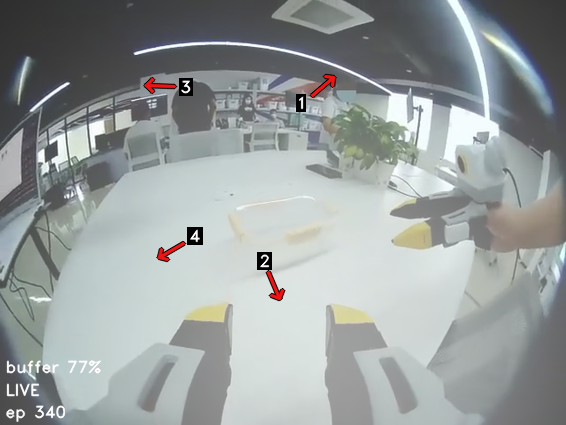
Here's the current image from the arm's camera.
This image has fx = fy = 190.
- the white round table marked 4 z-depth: 29 cm.
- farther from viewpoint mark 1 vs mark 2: Mark 1.
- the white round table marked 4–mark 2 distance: 23 cm.
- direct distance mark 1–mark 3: 568 cm.
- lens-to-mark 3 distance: 306 cm.
